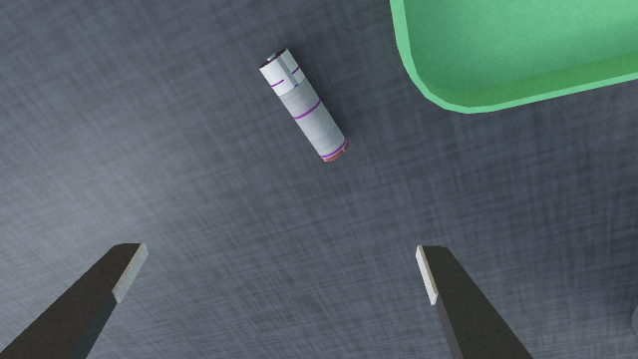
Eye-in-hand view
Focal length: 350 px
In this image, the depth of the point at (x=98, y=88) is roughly 211 mm.
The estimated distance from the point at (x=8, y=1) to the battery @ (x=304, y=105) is 168 mm.
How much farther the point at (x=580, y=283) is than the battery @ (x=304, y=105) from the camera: 80 mm.
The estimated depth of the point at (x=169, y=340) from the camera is 344 mm.
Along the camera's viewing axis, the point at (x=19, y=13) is 192 mm out.
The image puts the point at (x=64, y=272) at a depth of 302 mm.
